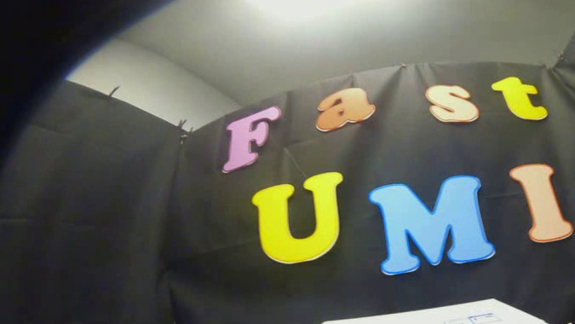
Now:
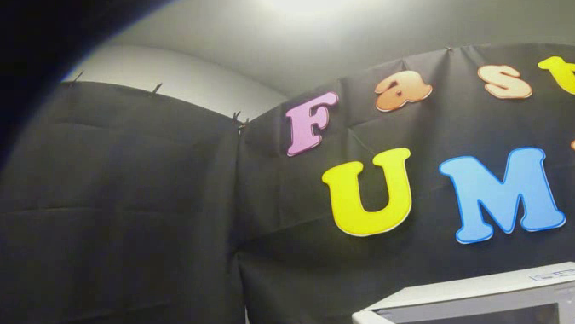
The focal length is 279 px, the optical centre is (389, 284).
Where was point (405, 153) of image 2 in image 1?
[338, 177]
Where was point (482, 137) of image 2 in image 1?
[417, 164]
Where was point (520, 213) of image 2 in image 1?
[448, 245]
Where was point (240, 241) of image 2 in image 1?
[170, 260]
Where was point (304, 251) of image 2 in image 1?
[230, 275]
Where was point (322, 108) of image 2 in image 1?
[263, 123]
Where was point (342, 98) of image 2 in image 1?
[285, 113]
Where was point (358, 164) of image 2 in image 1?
[289, 188]
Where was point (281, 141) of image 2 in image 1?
[218, 156]
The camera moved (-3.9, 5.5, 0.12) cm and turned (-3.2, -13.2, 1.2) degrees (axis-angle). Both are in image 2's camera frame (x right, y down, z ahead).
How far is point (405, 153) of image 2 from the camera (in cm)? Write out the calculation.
Match in image 1: (338, 177)
Lens distortion: too large to triangulate
Depth: about 83.1 cm
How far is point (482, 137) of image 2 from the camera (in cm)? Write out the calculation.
Match in image 1: (417, 164)
Lens distortion: too large to triangulate
Depth: about 74.3 cm
